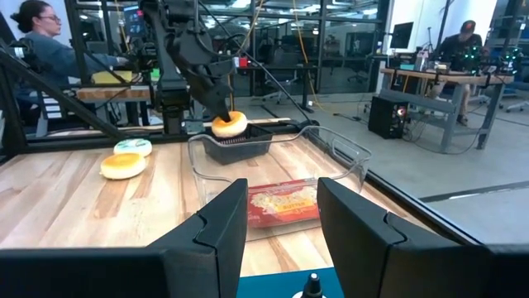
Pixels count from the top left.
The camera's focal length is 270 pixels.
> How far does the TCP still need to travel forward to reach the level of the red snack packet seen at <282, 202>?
10.2 in.
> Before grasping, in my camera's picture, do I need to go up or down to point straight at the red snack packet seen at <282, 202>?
Down.
